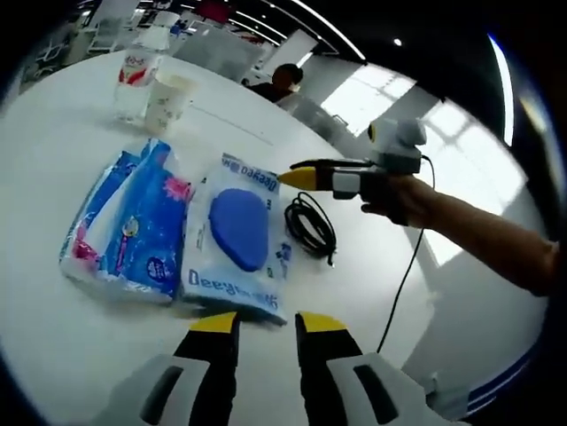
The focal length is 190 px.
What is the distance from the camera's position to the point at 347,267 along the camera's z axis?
1.057ft

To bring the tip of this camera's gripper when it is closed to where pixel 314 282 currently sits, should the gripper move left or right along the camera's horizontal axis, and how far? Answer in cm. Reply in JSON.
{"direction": "right", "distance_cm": 5.4}

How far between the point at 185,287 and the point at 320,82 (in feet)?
18.443

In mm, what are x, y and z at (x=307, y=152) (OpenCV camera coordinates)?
(101, -234, 576)

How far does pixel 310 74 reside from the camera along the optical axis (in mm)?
4018

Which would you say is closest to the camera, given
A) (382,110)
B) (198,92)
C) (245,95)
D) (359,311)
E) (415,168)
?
(415,168)

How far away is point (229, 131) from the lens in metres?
0.346

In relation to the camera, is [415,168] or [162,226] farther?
[415,168]

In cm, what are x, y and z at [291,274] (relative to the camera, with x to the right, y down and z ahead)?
(1.9, 6.3, 23.2)

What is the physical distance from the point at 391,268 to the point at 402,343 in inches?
9.04

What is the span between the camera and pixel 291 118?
782 mm

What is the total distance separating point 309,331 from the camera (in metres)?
0.081

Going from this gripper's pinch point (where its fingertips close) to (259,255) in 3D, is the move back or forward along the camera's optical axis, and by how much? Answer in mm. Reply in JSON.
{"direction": "forward", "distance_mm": 73}

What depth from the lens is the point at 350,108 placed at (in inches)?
125.96

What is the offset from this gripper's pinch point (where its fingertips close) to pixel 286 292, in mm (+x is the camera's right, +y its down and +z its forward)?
(14, 28, 85)

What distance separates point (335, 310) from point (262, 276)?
131 millimetres

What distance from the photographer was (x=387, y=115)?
97.40 inches

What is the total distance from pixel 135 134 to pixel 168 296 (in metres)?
0.231

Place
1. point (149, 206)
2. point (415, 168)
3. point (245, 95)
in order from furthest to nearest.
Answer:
point (245, 95)
point (415, 168)
point (149, 206)

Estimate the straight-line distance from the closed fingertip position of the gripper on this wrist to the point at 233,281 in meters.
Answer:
0.050

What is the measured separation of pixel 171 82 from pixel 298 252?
1.053 ft

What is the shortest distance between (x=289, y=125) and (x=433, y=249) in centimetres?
201.3

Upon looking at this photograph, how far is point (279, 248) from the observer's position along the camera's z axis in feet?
0.756

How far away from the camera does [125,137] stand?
0.178m

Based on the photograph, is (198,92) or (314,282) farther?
(198,92)

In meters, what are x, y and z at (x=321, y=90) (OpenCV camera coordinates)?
(1.149, -3.454, 3.903)

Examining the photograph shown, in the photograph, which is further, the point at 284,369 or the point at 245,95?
the point at 245,95
